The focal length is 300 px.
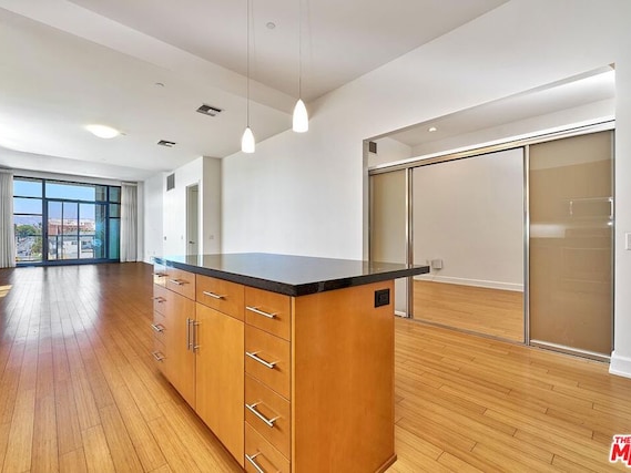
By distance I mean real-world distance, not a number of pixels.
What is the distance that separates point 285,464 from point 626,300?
2.74m

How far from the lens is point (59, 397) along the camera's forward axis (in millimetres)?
1945

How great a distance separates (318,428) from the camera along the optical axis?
1139 mm

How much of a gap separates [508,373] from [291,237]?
345 cm

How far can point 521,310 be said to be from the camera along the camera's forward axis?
4.23m

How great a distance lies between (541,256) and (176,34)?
169 inches

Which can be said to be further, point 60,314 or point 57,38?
point 60,314

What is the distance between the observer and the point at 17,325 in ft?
11.3

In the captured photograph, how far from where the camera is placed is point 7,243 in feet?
27.8

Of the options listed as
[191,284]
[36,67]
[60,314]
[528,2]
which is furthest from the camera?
[60,314]

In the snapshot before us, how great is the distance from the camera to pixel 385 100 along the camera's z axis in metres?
3.71

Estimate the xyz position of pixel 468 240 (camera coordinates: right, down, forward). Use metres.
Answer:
(3.01, 0.08, 6.03)

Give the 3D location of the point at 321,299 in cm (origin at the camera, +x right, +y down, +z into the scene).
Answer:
(2, 24, 115)

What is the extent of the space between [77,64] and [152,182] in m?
7.29

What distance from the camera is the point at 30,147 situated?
6279 mm

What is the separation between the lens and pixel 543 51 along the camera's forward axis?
101 inches

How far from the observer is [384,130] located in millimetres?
3723

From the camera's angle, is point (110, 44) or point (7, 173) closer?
point (110, 44)

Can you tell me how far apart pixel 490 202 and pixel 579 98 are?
6.52ft

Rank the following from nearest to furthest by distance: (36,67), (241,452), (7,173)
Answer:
(241,452) → (36,67) → (7,173)

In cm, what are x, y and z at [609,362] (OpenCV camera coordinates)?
(243, 104, 256)

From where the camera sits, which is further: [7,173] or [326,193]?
[7,173]

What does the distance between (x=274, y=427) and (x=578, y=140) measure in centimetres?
330
